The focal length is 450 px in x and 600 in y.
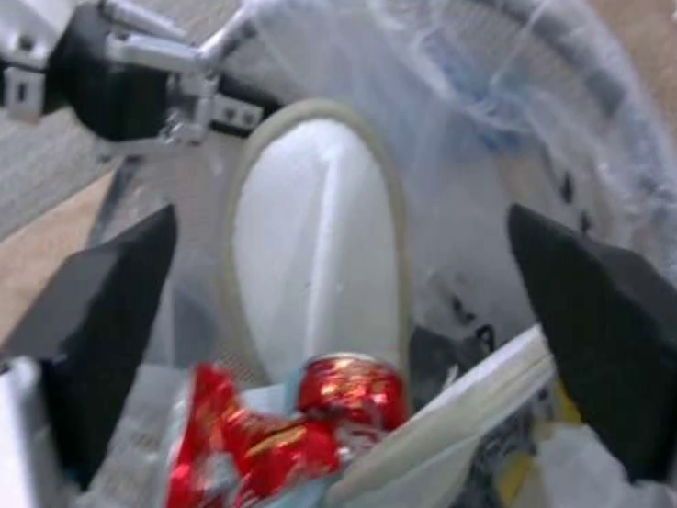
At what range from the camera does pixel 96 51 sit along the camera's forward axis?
147 millimetres

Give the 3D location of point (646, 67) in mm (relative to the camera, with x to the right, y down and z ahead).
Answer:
(417, -191, 619)

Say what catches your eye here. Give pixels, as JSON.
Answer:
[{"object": "crushed red can", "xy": [272, 441]}, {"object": "white slipper", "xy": [317, 239]}]

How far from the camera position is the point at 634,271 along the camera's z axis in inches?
3.77

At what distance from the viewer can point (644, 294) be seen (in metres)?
0.09

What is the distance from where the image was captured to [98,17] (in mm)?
155

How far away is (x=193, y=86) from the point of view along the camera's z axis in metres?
0.17

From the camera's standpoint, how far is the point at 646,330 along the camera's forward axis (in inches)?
3.32

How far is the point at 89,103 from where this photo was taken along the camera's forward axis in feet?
0.50

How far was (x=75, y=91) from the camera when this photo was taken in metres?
0.15

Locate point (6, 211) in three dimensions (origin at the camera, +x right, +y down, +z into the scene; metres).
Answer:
(-0.580, -0.055, 0.730)

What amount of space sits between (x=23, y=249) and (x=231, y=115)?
67.2 centimetres
